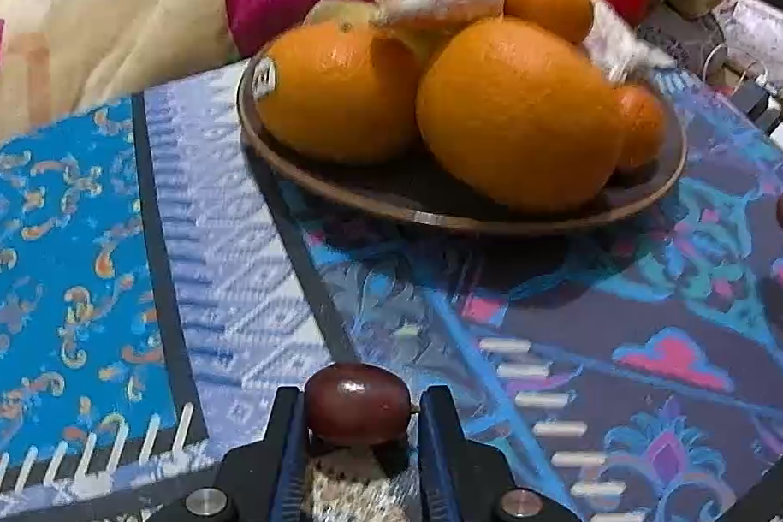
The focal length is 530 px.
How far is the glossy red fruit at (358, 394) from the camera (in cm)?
12.6
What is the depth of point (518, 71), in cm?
13.0
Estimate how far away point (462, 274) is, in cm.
16.8
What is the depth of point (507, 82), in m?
0.131
